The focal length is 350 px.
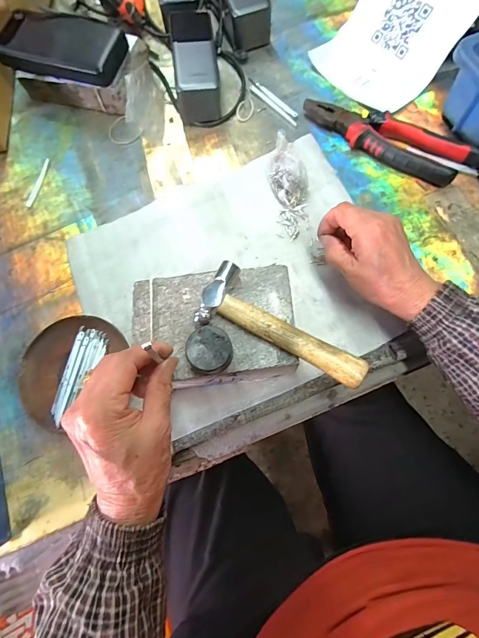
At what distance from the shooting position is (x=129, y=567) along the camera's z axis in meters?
0.220

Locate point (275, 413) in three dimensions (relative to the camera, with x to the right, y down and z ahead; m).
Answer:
(0.036, 0.093, 0.343)

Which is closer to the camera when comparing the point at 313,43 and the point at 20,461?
the point at 20,461

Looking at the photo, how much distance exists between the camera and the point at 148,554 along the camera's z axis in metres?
0.231

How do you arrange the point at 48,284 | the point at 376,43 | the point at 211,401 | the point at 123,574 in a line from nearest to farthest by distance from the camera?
the point at 123,574 < the point at 211,401 < the point at 48,284 < the point at 376,43

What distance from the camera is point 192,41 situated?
0.434 m

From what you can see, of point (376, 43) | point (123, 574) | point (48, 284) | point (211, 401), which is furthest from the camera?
point (376, 43)

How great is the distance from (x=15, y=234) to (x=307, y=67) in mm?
442

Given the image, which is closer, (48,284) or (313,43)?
(48,284)

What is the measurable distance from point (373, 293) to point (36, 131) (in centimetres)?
47.7

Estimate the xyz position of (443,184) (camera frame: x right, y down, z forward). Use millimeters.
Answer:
(240, -158, 409)

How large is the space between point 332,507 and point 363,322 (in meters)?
0.239

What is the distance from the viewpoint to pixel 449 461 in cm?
40.3

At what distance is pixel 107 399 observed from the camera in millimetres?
225

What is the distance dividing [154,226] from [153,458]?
0.893ft

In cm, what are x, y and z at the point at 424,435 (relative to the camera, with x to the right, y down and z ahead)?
(22.6, 14.1, 42.2)

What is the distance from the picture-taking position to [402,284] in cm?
29.9

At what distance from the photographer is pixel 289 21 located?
1.658 feet

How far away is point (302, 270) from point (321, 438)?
217 millimetres

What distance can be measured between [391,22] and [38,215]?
20.38 inches

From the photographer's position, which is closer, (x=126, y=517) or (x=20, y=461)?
(x=126, y=517)

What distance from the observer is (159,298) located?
12.80 inches

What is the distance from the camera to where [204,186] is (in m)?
0.424
